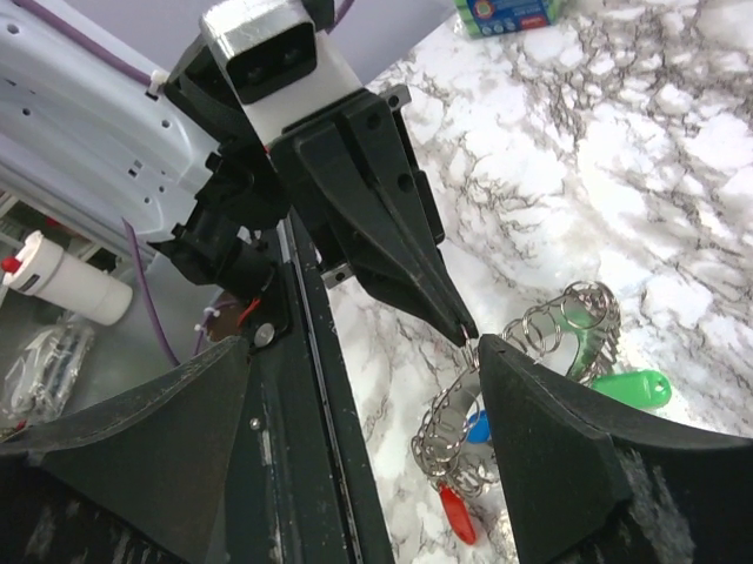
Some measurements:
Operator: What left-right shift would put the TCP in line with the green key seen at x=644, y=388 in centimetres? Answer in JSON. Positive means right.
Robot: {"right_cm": 16.9}
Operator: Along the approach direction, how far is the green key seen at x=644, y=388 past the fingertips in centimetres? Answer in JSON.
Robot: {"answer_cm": 5.0}
